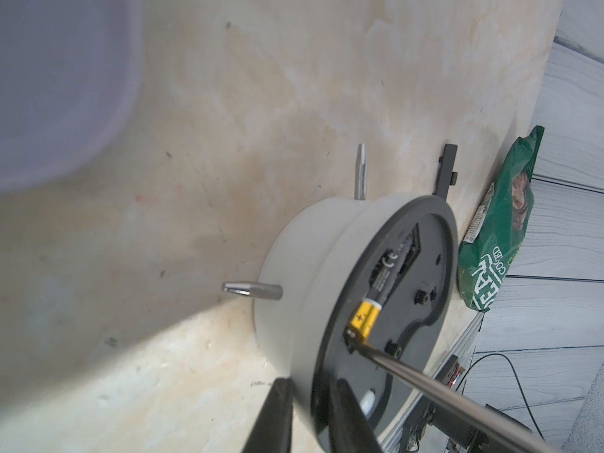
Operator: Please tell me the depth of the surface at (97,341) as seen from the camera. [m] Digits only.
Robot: 0.080
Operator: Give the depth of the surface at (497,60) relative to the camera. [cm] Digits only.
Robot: 27.0
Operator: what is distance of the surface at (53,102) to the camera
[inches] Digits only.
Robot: 2.4
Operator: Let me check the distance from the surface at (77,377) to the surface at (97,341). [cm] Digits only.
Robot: 1.1
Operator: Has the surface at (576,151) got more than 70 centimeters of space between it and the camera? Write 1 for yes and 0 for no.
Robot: 0
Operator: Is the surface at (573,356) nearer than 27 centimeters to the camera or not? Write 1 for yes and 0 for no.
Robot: 0
